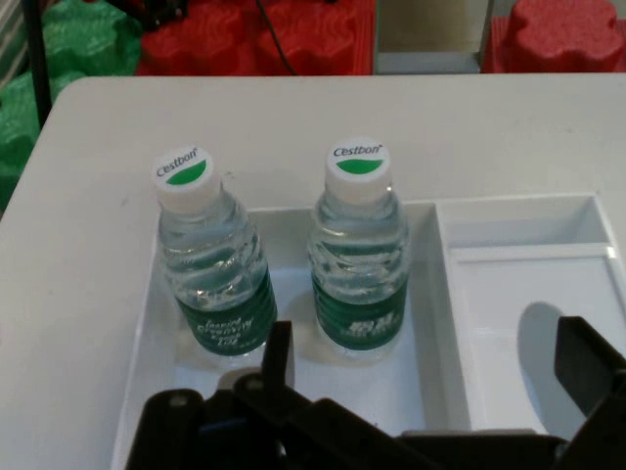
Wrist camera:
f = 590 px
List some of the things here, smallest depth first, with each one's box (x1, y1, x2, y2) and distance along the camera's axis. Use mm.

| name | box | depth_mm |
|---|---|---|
| clear plastic water bottle | [308, 138, 410, 359] | 310 |
| clear plastic water bottle | [152, 147, 277, 356] | 320 |
| white plastic tray | [112, 195, 626, 469] | 347 |
| red foam block | [482, 0, 626, 72] | 684 |
| red foam block | [137, 0, 376, 75] | 742 |

